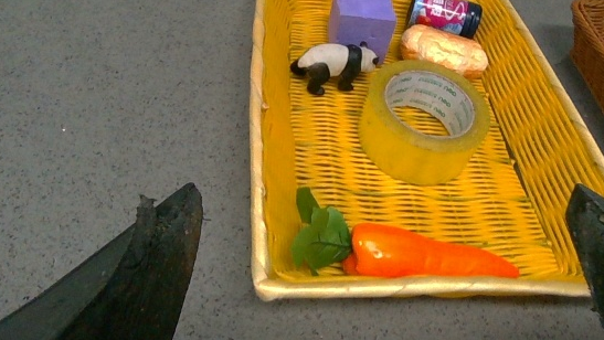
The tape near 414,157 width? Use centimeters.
The tape near 414,157: about 10.5 centimeters.

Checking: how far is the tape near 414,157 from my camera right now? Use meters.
Looks like 0.361 meters.

